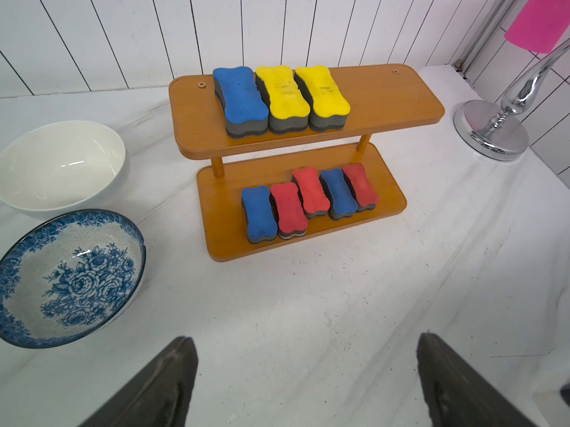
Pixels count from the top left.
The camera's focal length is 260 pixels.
[INFO] TCP to the white bowl at [56, 169] along tool axis: 228 mm
[INFO] the blue-patterned bowl at [66, 277] horizontal offset from tool tip: left by 240 mm
[INFO] the blue eraser at [254, 196] sideways correction: left by 57 mm
[INFO] lateral correction for the white bowl at [56, 169]: left
